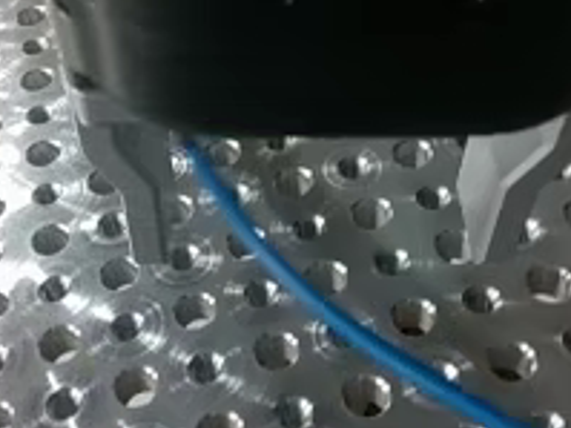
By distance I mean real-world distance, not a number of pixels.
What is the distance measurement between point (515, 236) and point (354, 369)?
0.039 meters

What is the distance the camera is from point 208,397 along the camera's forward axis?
167mm

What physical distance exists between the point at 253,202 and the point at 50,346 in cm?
5.4

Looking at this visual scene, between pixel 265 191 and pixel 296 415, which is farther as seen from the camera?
pixel 265 191

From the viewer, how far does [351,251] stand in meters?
0.186

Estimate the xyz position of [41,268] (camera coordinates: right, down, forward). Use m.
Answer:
(-0.054, 0.012, 0.191)

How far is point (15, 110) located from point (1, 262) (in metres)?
0.050

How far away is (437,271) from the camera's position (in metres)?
0.181

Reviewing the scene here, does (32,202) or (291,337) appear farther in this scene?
(32,202)

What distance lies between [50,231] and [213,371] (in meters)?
0.055

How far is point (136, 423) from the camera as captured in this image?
164 millimetres

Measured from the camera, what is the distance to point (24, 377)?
0.173m

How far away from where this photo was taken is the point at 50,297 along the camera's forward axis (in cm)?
18.7

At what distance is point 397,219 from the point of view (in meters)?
0.191

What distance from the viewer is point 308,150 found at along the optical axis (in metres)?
0.205

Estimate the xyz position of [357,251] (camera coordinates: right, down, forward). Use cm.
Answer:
(1.5, 0.8, 18.6)

